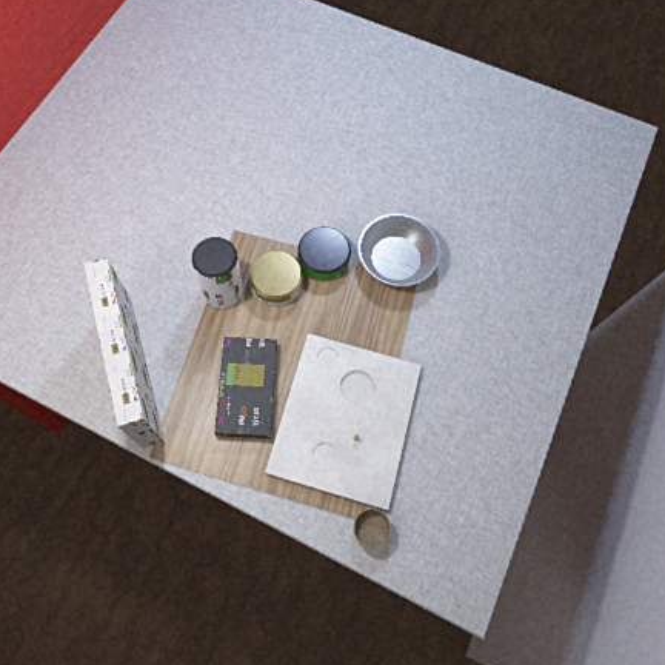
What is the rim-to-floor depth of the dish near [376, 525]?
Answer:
approx. 17 mm
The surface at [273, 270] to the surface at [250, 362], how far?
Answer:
approx. 151 mm
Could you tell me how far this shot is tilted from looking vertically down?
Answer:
approx. 21 deg
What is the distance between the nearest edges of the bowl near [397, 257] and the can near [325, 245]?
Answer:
approx. 13 mm
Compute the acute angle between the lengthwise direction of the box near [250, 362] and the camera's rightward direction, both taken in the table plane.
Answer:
approx. 88 deg
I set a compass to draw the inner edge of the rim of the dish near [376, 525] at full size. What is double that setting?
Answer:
approx. 48 mm
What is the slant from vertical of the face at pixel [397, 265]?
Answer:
approx. 90 deg
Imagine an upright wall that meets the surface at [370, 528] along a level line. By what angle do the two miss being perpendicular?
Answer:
approx. 0 deg
